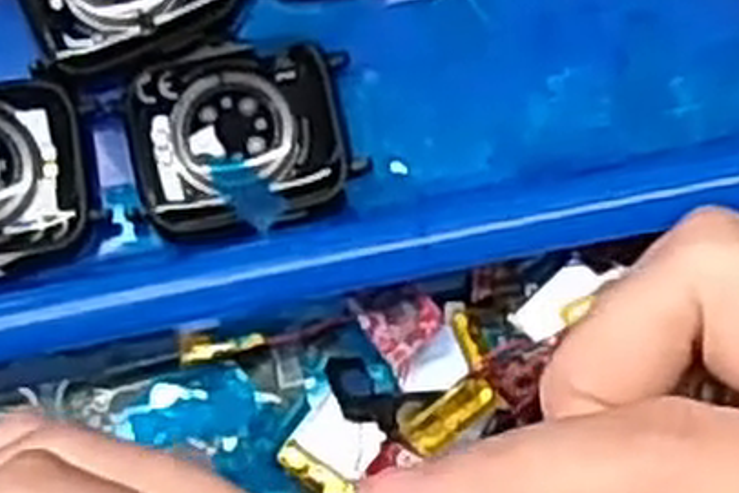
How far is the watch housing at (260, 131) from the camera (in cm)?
27.8
